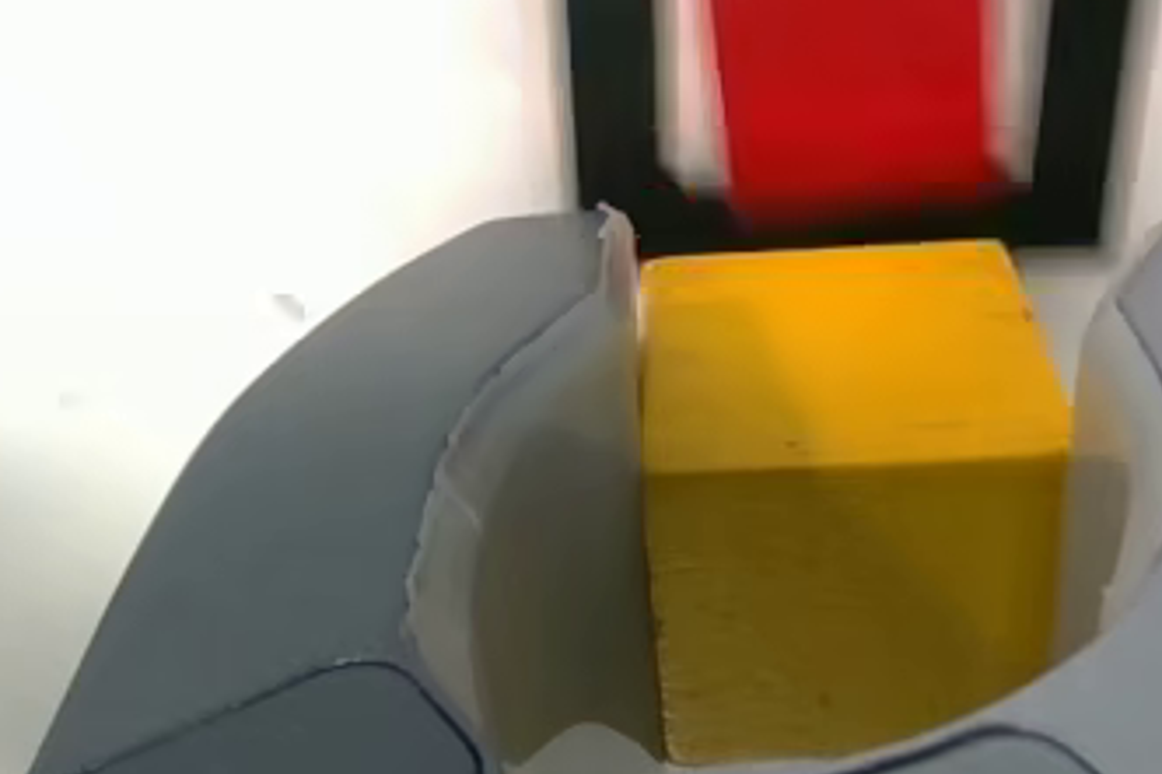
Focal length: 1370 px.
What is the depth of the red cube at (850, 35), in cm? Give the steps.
Physical size ≈ 3.8 cm
Edge pixels: (714, 50), (996, 19)
Size in pixels = sqrt((996 - 714)^2 + (50 - 19)^2) = 284 px
Depth = focal length * physical size / size in pixels = 1370 * 3.8 / 284 = 18.3 cm
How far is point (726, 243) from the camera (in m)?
0.24
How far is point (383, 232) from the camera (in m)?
0.24
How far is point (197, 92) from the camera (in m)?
0.23
